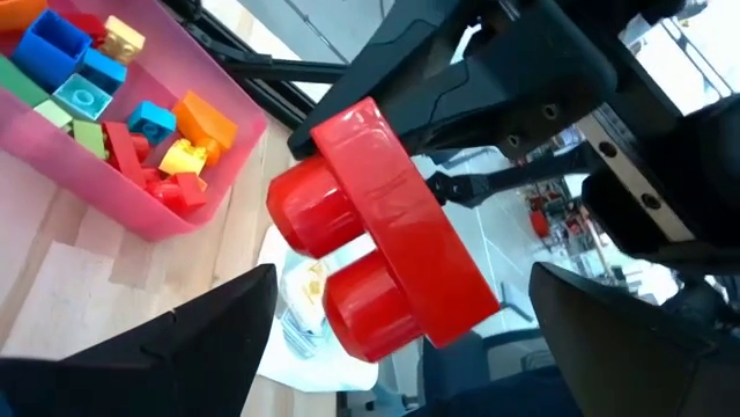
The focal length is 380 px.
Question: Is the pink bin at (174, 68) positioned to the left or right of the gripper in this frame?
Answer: left

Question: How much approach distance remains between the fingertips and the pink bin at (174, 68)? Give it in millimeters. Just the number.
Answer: 338

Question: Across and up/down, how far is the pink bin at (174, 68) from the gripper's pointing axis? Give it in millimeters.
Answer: 230 left, 64 up

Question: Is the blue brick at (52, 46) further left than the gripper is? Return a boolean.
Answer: True

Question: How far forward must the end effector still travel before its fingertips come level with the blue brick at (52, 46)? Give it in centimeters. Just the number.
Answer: 20.3

